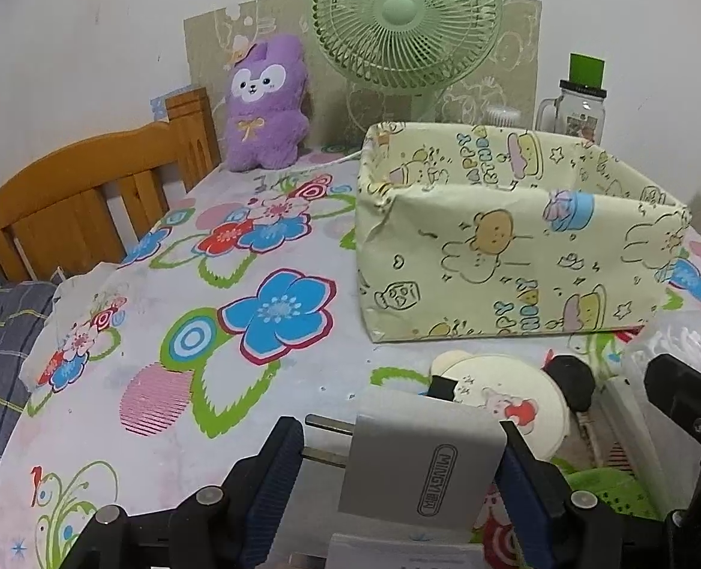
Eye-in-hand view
The distance between the camera and the cream round case near column 501, row 396 comes out to 6.6 inches.
The surface at column 324, row 381 sits 7.9 inches from the camera.
Going straight from the surface at column 92, row 357 to the cream round case near column 501, row 396 covers 11.6 inches.
In camera coordinates, the surface at column 586, row 291 has a depth of 7.1 inches.
As far as I can tell, the surface at column 647, row 214 is 5.8 inches from the camera.
Looking through the camera, the surface at column 92, row 357 is about 9.4 inches away.
The surface at column 449, row 101 lies at roughly 21.8 inches from the camera.
The camera is separated from the surface at column 120, row 186 by 24.9 inches.
